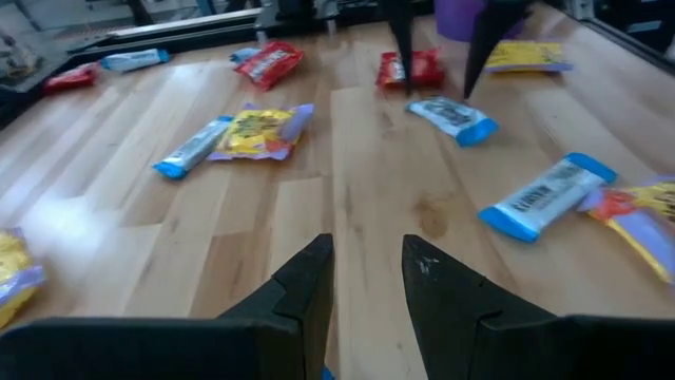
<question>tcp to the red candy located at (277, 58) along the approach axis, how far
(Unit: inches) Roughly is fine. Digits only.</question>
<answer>14</answer>
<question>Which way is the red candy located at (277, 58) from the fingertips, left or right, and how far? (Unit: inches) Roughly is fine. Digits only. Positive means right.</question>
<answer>-3</answer>
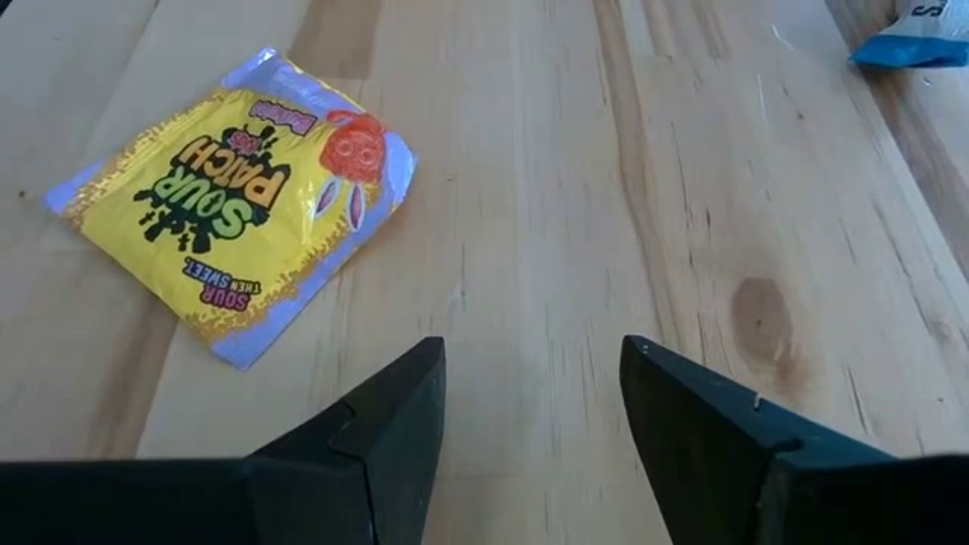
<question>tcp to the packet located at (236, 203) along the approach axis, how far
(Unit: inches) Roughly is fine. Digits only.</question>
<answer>1</answer>
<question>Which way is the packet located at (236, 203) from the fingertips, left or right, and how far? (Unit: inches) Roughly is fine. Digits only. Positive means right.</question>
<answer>-3</answer>
